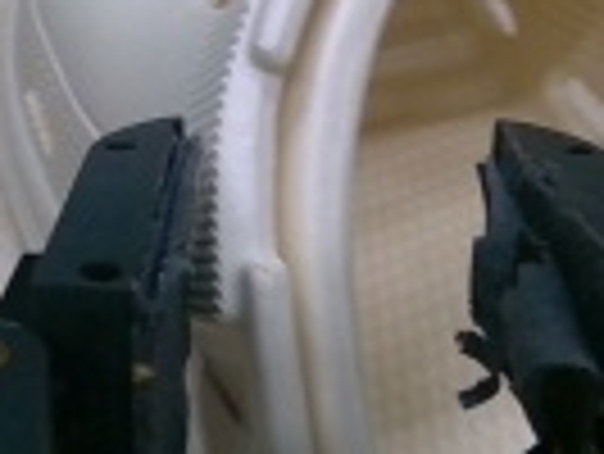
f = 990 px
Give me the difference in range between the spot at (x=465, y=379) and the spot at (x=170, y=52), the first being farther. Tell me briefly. The spot at (x=465, y=379) is farther from the camera than the spot at (x=170, y=52) by 1.4 in.
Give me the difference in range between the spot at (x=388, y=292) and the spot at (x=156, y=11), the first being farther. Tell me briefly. The spot at (x=388, y=292) is farther from the camera than the spot at (x=156, y=11) by 1.7 in.
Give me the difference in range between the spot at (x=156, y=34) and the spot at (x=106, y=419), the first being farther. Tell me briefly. The spot at (x=156, y=34) is farther from the camera than the spot at (x=106, y=419) by 3.0 in.
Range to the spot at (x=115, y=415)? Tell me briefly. The distance between the lens and the spot at (x=115, y=415) is 3.0 in.
